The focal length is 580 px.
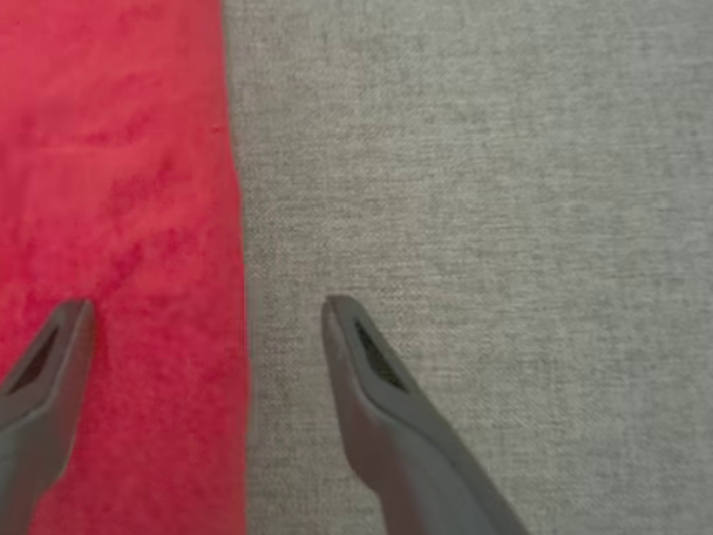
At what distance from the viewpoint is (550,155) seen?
14.0 centimetres

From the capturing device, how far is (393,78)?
14.1 centimetres

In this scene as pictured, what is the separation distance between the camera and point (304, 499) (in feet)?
0.38

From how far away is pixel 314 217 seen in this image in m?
0.13

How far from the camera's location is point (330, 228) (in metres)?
0.13

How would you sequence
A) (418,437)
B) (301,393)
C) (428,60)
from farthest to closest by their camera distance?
(428,60)
(301,393)
(418,437)

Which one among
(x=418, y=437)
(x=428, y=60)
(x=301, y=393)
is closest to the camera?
(x=418, y=437)

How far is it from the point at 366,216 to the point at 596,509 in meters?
0.07

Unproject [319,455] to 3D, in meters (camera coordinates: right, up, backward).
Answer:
(-0.007, -0.039, -0.119)

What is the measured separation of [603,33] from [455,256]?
66mm

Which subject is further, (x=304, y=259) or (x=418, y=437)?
(x=304, y=259)

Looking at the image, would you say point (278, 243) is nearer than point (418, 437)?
No

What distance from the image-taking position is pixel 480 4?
15.0 centimetres

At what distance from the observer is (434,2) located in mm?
148

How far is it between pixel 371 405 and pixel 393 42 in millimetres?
93

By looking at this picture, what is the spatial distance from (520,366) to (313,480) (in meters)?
0.05

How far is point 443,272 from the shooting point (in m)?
0.13

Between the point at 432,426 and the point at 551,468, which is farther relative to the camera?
the point at 551,468

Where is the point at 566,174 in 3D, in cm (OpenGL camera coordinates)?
(4.5, 2.0, -14.0)

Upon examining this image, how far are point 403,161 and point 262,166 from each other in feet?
0.10

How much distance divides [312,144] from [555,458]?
0.274 feet

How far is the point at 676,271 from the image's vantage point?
137mm

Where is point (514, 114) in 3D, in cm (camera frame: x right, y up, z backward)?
(3.4, 3.4, -14.2)
